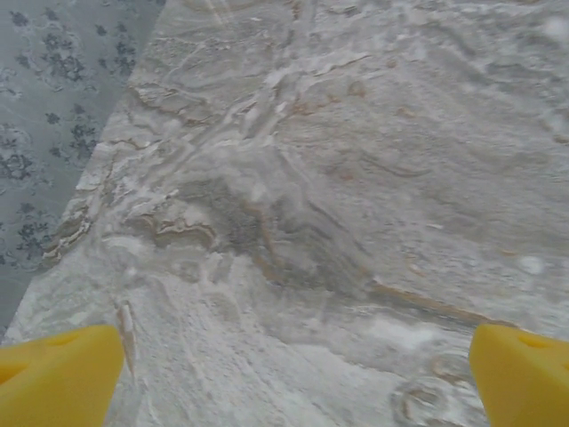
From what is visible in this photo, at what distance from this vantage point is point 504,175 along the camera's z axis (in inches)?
8.45

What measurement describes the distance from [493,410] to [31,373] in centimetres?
10.1

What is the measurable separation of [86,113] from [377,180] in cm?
32.8

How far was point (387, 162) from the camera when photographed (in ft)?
0.787

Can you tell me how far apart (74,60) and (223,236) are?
0.879 feet

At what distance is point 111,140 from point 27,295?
0.152 metres

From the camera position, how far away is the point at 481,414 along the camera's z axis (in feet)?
0.574

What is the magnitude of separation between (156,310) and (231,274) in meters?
0.062

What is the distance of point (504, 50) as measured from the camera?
9.68 inches

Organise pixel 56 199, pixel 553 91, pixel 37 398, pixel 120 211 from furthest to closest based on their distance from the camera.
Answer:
pixel 56 199 → pixel 120 211 → pixel 553 91 → pixel 37 398

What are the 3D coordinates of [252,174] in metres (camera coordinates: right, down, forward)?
(-0.028, -0.030, 0.268)

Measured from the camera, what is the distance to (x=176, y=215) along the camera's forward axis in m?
0.274

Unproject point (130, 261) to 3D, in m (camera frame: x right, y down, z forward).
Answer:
(-0.123, 0.037, 0.270)

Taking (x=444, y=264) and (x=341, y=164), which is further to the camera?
(x=341, y=164)

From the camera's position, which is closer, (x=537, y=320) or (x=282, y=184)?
(x=537, y=320)

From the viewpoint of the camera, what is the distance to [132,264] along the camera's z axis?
269 mm

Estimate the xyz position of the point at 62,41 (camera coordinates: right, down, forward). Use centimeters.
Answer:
(-22.6, -17.2, 34.4)

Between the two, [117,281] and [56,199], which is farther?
[56,199]

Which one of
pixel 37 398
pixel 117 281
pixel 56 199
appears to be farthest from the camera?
pixel 56 199

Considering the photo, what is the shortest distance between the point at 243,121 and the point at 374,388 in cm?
21.7

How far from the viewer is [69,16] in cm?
34.7

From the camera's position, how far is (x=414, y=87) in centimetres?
25.5

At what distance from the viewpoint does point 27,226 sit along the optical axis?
13.32 inches
